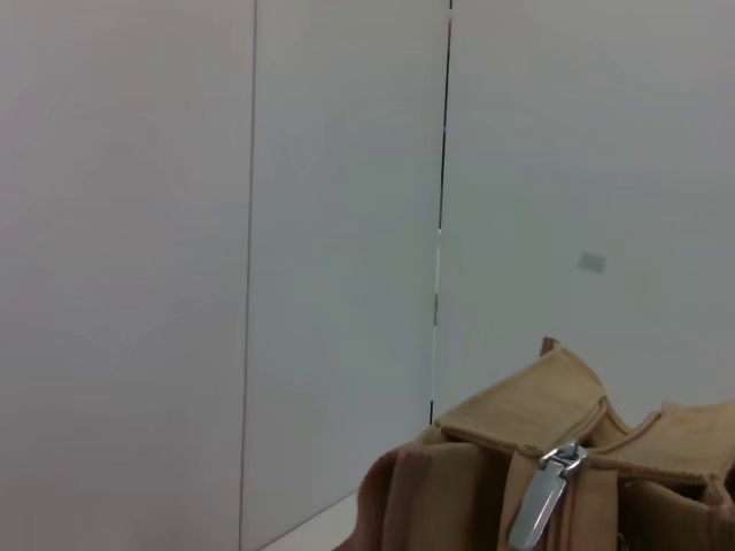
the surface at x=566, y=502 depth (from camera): 20.3cm
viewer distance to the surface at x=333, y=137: 71.3cm
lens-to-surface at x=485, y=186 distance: 92.0cm
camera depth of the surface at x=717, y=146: 78.2cm
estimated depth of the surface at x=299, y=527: 70.6cm
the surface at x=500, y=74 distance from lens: 89.8cm
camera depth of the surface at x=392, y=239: 83.5cm
